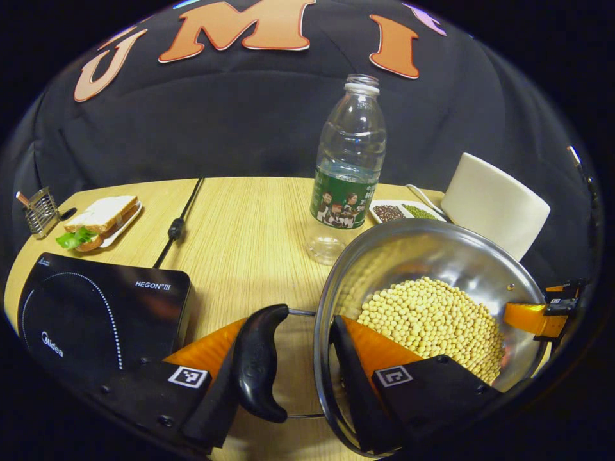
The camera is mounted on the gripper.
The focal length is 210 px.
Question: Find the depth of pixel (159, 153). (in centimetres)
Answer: Roughly 40.1 cm from the viewpoint.

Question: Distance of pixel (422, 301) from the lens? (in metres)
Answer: That's 0.184 m.

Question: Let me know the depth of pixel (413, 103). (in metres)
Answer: Close to 0.391 m.

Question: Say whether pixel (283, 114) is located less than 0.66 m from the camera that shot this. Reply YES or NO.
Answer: YES.

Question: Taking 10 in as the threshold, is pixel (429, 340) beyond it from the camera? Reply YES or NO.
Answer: NO.

